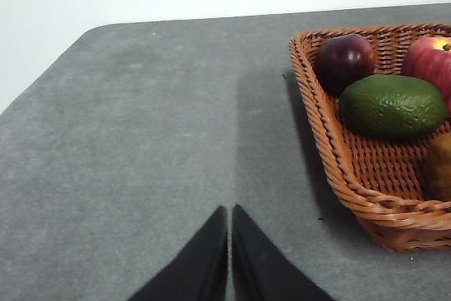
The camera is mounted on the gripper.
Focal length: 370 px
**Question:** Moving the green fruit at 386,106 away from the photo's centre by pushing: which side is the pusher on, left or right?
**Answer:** Left

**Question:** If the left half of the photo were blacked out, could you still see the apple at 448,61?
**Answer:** Yes

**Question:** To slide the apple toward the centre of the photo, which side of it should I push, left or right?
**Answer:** Right

